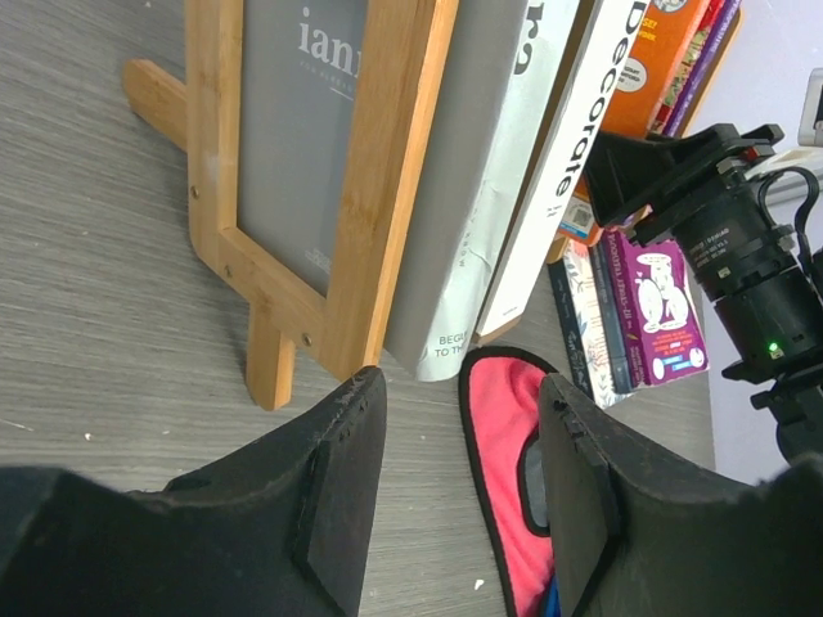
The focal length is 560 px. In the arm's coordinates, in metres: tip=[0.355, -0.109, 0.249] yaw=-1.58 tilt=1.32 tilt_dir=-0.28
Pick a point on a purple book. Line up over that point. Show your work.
Purple book: pixel (713, 41)
Where the gripper would land: (159, 439)
Error right in the image ~ 0.246 m
Error up in the image ~ 0.285 m
Image right, in the arm's axes = (cos(yaw), sin(yaw)) = (cos(-1.58), sin(-1.58)) = (-0.009, -1.000)
Image up, in the arm's axes = (-sin(yaw), cos(yaw)) = (1.000, -0.009)
Move = error right * image right + error up * image up = 0.246 * (-0.009, -1.000) + 0.285 * (1.000, -0.009) = (0.283, -0.249) m
Target = tip + move = (0.355, -0.109) + (0.283, -0.249) = (0.638, -0.358) m
Distance to move = sqrt(0.283**2 + (-0.249)**2) = 0.377 m
Lined up before the move (within 0.02 m)? 0.377 >= 0.02, so no
